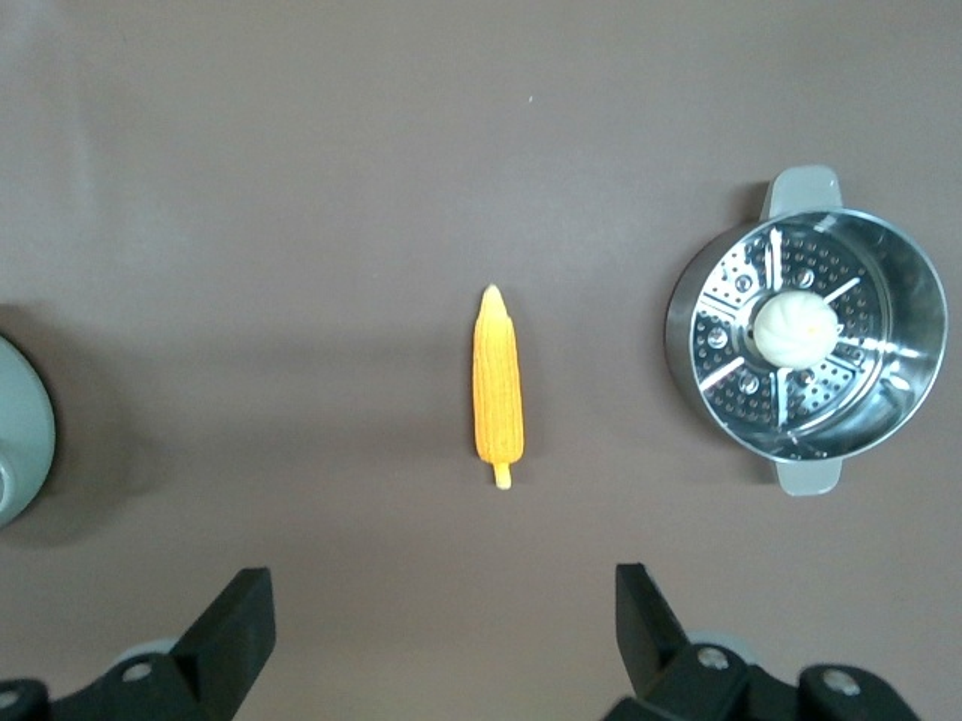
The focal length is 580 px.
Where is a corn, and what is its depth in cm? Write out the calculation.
Position in the image: (499, 397)
Edge pixels: (491, 284), (502, 488)
Size in the image = √((502 − 491)² + (488 − 284)²) = 204 px
Physical size ≈ 21.3 cm
Distance = focal length × physical size / size in the image = 580 × 21.3 / 204 = 60.6 cm
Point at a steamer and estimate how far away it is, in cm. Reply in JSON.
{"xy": [887, 301], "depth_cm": 57.8}
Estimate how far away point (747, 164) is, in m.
0.578
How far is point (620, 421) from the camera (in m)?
0.618
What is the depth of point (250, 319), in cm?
60.6
